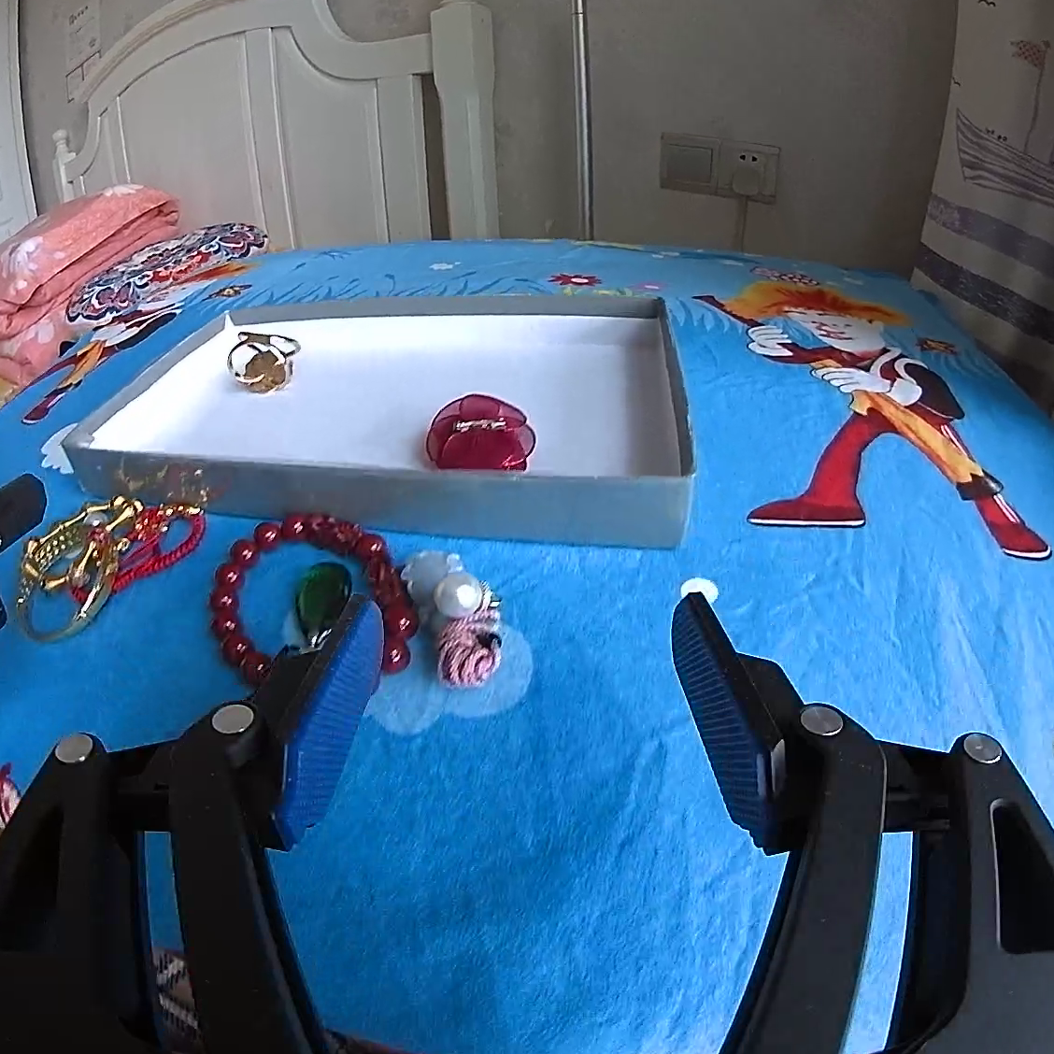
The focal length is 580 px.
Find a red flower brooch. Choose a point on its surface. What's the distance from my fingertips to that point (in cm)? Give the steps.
Where the fingertips would meet: at (532, 624), depth ≈ 12.9 cm
Red flower brooch: at (478, 432), depth ≈ 22.5 cm
Forward = object depth - fingertip depth = 22.5 - 12.9 = 9.6 cm
Right of the fingertips ≈ -2.0 cm
Down from the fingertips ≈ -4.9 cm
Distance = √(forward² + right² + down²) = √(9.6² + (-2.0)² + (-4.9)²) = 11.0 cm
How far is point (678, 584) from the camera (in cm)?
18.9
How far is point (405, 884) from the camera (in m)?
0.111
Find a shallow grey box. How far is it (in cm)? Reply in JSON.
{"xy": [634, 511], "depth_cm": 19.2}
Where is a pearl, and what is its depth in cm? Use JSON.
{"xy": [458, 596], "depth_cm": 16.2}
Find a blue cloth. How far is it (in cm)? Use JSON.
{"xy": [525, 875], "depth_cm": 11.3}
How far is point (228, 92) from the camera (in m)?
0.896
